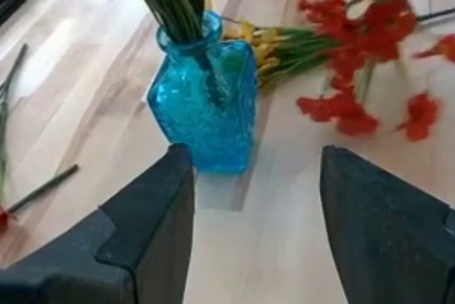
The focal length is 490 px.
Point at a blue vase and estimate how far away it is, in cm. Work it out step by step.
Location: (203, 85)
Edges: (151, 87), (255, 96)
Apparent size = √((255 − 151)² + (96 − 87)²) = 104 px
True size ≈ 7.8 cm
Distance from the camera = focal length × true size ÷ apparent size = 490 × 7.8 ÷ 104 = 36.8 cm
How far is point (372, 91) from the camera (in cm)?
43.1
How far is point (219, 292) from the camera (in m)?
0.321
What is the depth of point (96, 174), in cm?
42.6
